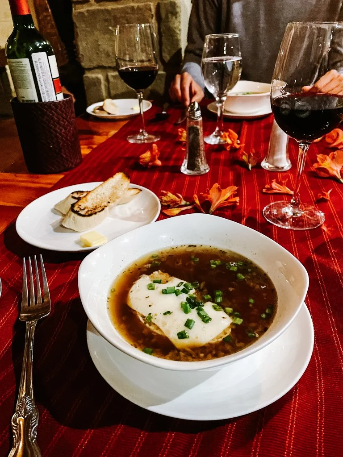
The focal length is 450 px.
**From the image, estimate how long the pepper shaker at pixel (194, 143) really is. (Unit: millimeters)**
109 mm

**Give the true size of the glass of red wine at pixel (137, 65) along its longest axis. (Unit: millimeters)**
211 mm

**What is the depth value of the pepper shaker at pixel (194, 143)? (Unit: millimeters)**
664 mm

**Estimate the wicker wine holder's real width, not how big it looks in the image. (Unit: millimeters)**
108 mm

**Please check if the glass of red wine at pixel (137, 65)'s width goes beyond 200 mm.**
No

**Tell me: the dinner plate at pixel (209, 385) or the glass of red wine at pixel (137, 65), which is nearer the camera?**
The dinner plate

